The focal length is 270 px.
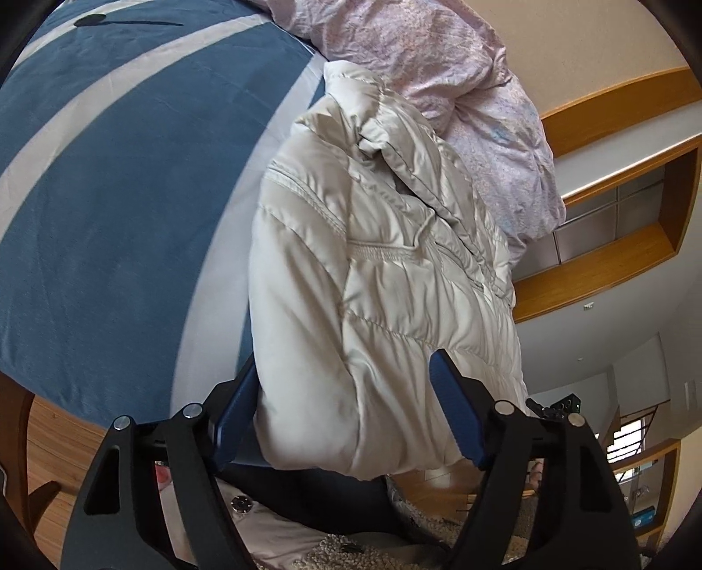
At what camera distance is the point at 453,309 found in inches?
7.97

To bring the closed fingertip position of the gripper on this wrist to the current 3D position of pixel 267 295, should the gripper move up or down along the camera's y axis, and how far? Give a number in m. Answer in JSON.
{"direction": "up", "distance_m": 0.031}

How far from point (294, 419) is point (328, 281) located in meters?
0.060

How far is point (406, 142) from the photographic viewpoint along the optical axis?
21.8 centimetres

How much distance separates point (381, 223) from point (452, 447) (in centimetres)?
15.2

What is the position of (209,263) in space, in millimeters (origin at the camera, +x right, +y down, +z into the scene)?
(-64, -10, 111)

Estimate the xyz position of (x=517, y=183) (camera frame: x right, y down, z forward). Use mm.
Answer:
(427, -260, 564)

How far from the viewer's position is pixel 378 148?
0.206 metres

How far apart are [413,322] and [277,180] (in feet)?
0.370

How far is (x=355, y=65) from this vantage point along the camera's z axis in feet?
0.849

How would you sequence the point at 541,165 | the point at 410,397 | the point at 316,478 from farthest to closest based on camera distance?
the point at 541,165
the point at 316,478
the point at 410,397

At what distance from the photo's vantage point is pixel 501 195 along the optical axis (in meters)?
0.579

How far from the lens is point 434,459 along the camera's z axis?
0.127m

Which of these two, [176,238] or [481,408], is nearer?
[481,408]

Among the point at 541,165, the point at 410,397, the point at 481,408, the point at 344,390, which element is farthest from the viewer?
the point at 541,165

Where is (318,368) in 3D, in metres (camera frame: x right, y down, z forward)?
(-0.011, 0.030, 0.093)

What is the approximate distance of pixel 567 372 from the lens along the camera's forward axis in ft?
8.812

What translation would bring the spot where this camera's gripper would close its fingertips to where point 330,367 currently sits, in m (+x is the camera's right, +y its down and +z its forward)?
(-0.007, -0.004, -0.033)

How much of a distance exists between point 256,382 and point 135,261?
0.227ft

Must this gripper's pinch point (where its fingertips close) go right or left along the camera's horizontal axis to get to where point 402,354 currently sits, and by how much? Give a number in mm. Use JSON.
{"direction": "right", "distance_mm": 29}

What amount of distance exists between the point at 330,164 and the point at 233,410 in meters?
0.141

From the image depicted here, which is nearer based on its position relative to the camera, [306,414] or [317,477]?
[306,414]

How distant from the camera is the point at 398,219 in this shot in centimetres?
18.6

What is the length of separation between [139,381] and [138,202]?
0.251ft

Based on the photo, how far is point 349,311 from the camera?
12.4 cm

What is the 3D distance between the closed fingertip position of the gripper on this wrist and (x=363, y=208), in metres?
0.090

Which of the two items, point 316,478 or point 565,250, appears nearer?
point 316,478
